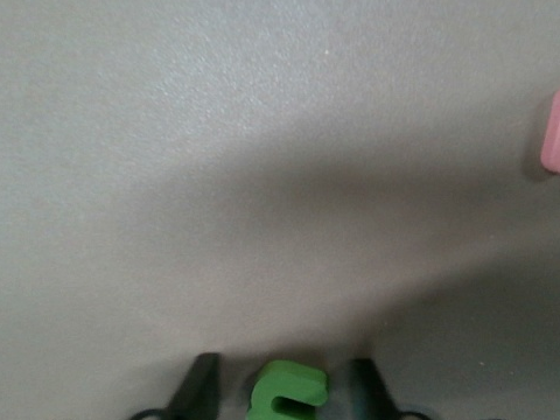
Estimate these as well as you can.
Which of pixel 266,41 and pixel 187,356 is at the front, depth-wise?
Answer: Pixel 266,41.
Check if pixel 63,165 is closer to camera than pixel 169,410. Return a boolean.
Answer: False
Along the viewing direction, how far away is pixel 91,71? [centimeters]
Answer: 14.2 cm.
